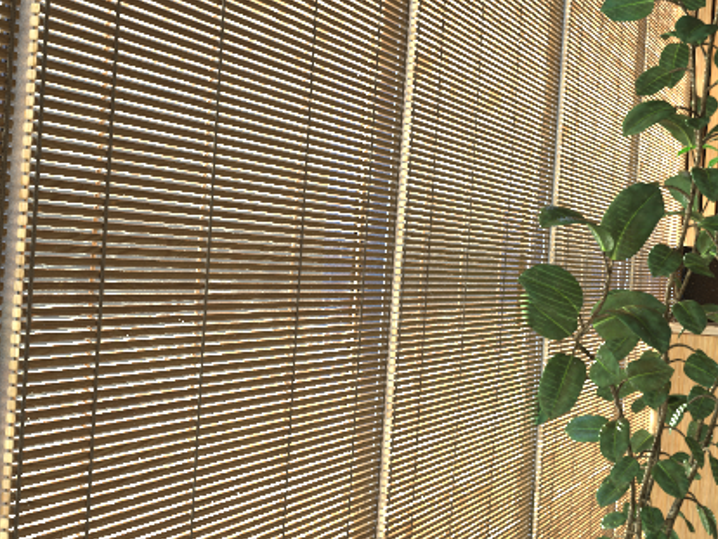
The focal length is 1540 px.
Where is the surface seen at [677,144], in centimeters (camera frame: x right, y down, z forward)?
(149, -59, 708)

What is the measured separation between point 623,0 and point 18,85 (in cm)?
314

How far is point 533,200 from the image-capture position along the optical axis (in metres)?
4.51

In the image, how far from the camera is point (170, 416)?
2.37m

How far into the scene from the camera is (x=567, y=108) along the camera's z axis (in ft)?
15.9

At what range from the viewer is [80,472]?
7.00 ft

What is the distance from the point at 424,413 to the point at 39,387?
166 centimetres

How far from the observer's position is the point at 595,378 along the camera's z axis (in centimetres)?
449

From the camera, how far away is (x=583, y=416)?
4.84 meters

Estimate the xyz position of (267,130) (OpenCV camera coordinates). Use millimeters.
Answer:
(-150, -234, 2643)

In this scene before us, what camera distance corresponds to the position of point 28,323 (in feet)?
6.52

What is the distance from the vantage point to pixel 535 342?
4590 millimetres

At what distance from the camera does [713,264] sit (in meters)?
7.51

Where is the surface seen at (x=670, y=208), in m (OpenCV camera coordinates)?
(1.43, -0.28, 6.97)

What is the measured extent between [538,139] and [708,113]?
582 millimetres

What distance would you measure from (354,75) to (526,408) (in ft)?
5.86

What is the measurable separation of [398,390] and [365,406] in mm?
211

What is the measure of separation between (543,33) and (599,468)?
194 cm
